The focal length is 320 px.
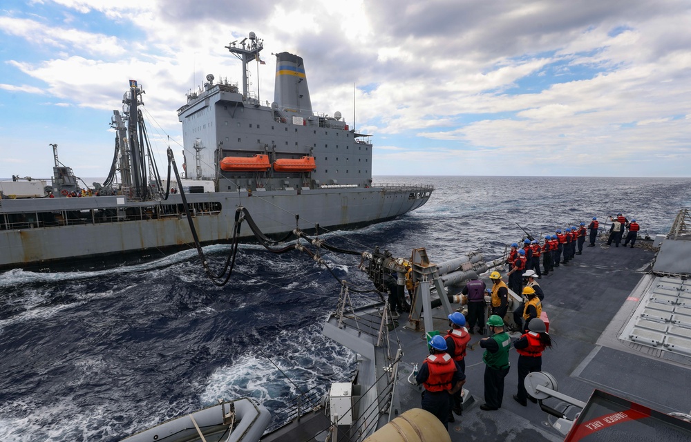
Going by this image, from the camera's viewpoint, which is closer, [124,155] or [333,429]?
[333,429]

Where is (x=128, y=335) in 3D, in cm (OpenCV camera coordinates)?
(-753, 400, 1120)

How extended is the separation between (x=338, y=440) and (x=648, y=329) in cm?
696

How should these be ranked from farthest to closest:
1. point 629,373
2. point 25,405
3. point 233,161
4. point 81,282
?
point 233,161 > point 81,282 > point 25,405 > point 629,373

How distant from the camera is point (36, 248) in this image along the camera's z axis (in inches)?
676

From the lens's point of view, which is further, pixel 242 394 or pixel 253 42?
pixel 253 42

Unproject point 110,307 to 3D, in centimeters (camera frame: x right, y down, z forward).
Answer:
(-1001, 369, 1369)

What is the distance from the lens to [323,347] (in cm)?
994

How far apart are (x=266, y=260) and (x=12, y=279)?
12.6m

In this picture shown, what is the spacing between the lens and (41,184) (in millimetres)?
18516

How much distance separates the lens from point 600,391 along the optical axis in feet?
8.96

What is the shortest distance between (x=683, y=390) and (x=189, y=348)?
457 inches

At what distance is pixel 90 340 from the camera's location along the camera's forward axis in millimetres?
10977

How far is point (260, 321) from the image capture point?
39.7 ft

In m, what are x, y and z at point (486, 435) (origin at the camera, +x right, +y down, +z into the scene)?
(1.94, 2.95, 4.43)

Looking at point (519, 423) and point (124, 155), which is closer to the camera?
point (519, 423)

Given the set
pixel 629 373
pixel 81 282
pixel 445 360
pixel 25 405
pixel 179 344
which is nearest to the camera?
pixel 445 360

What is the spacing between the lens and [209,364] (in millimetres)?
9297

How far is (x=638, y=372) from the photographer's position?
5.60 meters

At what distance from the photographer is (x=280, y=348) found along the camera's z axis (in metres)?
9.96

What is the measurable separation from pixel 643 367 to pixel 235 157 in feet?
79.3

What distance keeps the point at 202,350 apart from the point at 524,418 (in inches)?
354

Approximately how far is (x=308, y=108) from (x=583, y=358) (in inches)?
1115
